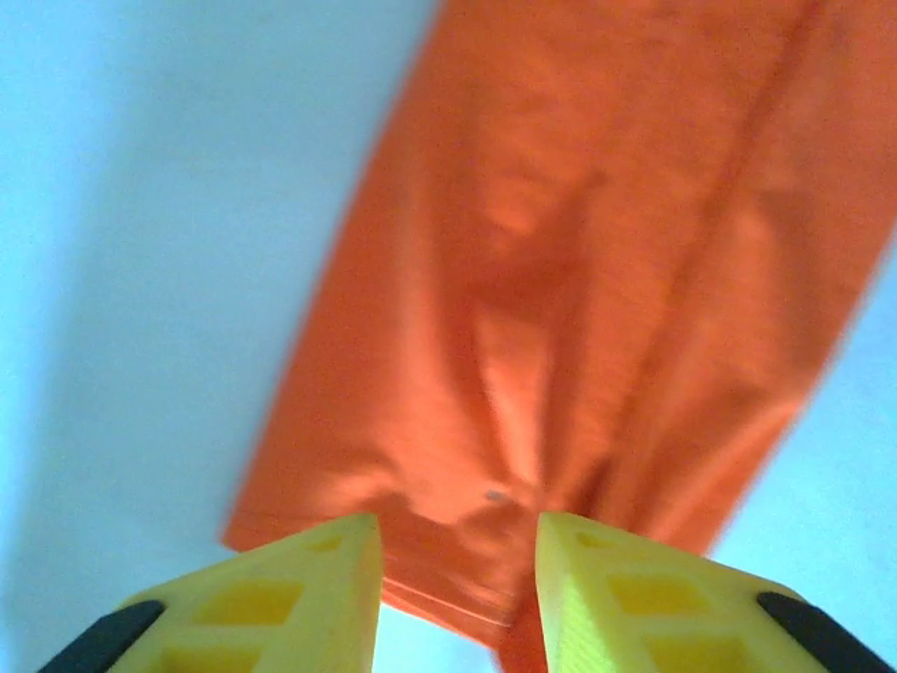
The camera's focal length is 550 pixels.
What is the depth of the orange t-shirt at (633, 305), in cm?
26.4
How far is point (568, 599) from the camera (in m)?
0.07
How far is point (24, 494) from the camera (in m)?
0.24
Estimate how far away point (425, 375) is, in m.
0.25
